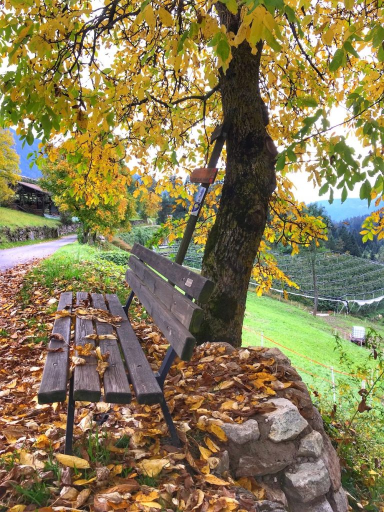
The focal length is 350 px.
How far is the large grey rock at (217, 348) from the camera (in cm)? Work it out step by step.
Edges: (195, 348), (235, 348)
Real span ≈ 36.9 cm
Apparent span = 235 - 195 = 40 px
Distance = focal length · real span / apparent span = 350 · 36.9 / 40 = 322.9 cm
